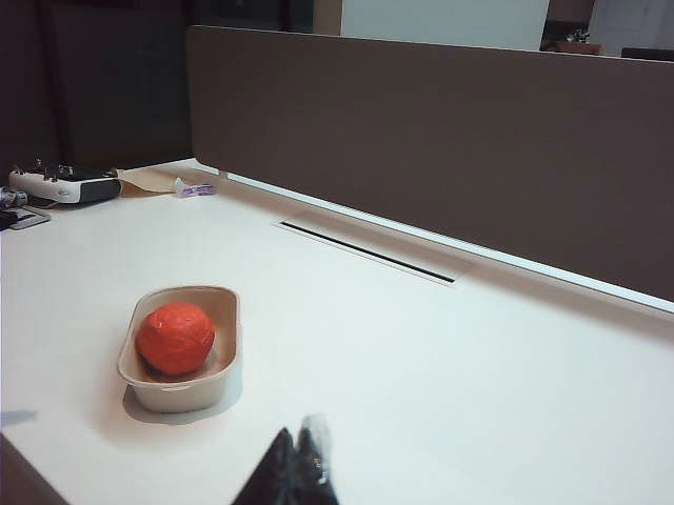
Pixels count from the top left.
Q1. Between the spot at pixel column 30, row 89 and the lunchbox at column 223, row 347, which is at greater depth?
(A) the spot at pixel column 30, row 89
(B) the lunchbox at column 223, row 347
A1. A

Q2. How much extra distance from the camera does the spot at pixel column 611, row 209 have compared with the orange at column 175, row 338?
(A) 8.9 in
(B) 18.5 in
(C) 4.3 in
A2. A

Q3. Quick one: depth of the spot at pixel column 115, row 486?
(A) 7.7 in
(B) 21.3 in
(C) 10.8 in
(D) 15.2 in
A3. D

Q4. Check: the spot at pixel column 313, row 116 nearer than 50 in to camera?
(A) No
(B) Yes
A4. B

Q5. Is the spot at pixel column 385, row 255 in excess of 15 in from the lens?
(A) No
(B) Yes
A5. B

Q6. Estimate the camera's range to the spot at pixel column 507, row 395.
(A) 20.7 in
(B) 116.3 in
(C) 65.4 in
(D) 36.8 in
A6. A

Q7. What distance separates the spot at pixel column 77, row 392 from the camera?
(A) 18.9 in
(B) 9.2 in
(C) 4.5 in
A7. A

